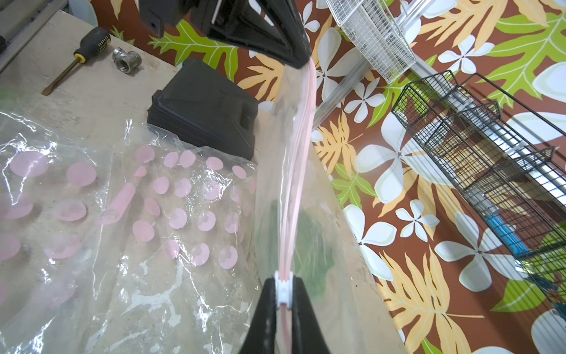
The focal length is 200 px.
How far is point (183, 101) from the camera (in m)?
0.35
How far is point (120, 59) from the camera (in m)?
0.38
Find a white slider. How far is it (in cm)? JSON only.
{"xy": [283, 286], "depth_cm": 9.1}
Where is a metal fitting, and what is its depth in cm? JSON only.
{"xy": [126, 59], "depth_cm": 38.0}
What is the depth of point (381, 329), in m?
0.44
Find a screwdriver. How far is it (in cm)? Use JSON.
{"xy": [77, 56], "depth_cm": 33.3}
